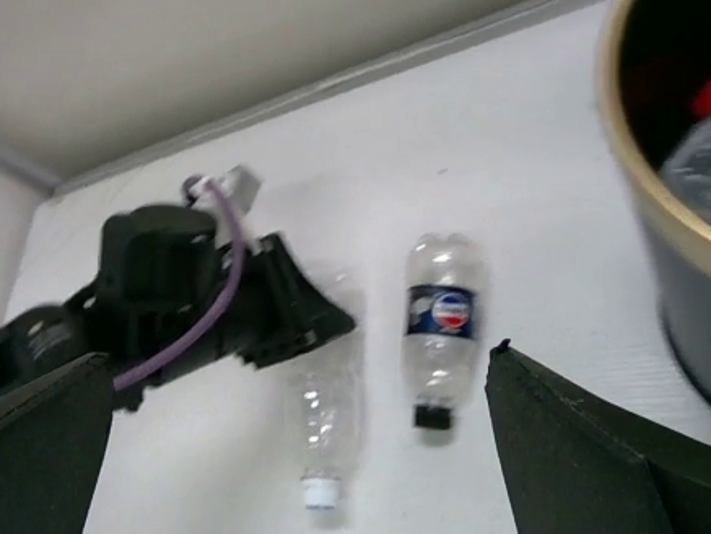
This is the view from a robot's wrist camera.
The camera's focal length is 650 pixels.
Find the real distance, not the image one, between the surface at x=209, y=246 and the surface at x=671, y=230. Use inches.
Going straight from the surface at x=209, y=246 to the surface at x=671, y=230 covers 11 inches.
Next, the distance between the surface at x=228, y=334 and the surface at x=0, y=357. Use inches.
Going straight from the surface at x=228, y=334 to the surface at x=0, y=357 covers 6 inches.
Depth to the surface at x=407, y=236, please. Use inches.
The z-distance from the camera to the surface at x=407, y=236 is 24 inches.
Not the pixel distance, the real one: how far is the surface at x=407, y=236 from the surface at x=370, y=18, in inches?
A string stretched from the surface at x=407, y=236 to the surface at x=370, y=18 would measure 11 inches.
The surface at x=332, y=308 is it farther from camera than the surface at x=228, y=334?
Yes.
Looking at this photo, what's the depth of the surface at x=370, y=18, in inches?
Looking through the camera, the surface at x=370, y=18 is about 29 inches away.
Looking at this photo, is the surface at x=671, y=230 farther from the camera than the surface at x=0, y=357?
No.
